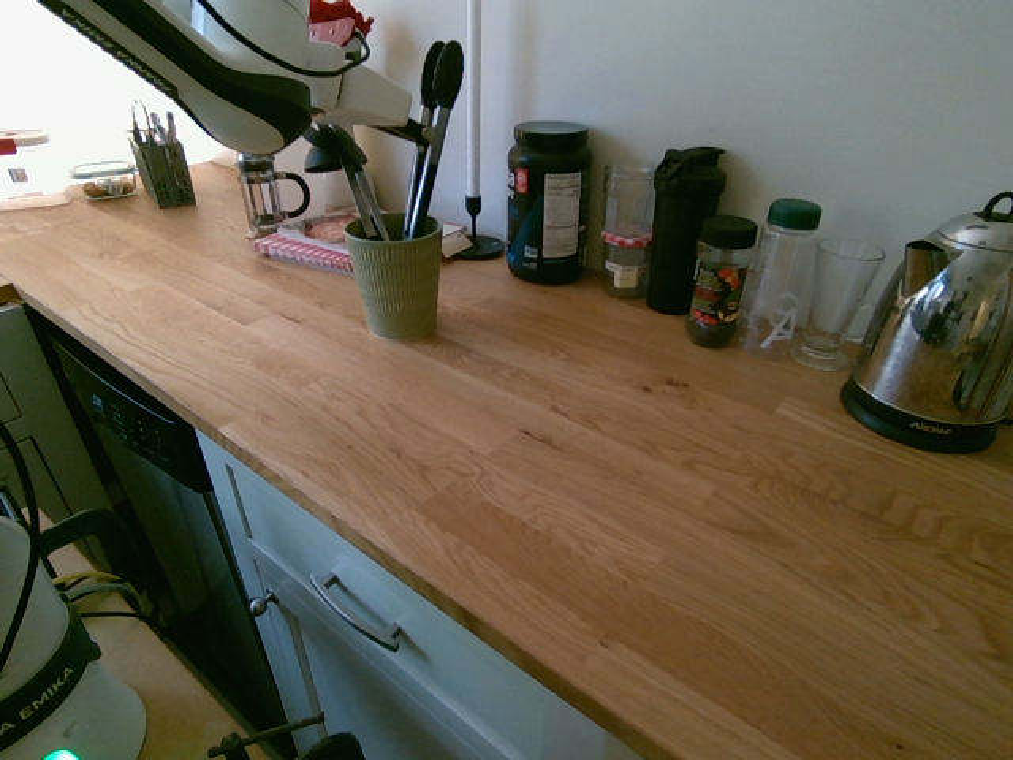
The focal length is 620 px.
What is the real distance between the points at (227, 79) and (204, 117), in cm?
4.8
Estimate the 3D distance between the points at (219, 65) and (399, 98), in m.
0.223
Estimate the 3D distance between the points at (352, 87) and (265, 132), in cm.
14.4
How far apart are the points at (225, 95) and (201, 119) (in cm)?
4.3
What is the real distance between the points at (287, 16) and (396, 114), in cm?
15.5
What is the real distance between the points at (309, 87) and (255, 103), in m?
0.138
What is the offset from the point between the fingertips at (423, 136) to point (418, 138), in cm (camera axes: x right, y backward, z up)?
-0.4, 1.6, -0.8
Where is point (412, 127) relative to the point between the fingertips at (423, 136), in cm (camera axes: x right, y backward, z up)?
-1.0, 3.0, 0.0
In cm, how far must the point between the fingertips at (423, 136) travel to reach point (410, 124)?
3.6
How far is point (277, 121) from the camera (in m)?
0.527
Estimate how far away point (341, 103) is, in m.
0.638
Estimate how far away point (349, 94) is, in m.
0.635
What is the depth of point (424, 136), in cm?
80.6
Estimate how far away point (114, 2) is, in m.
0.403
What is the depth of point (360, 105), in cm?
64.1
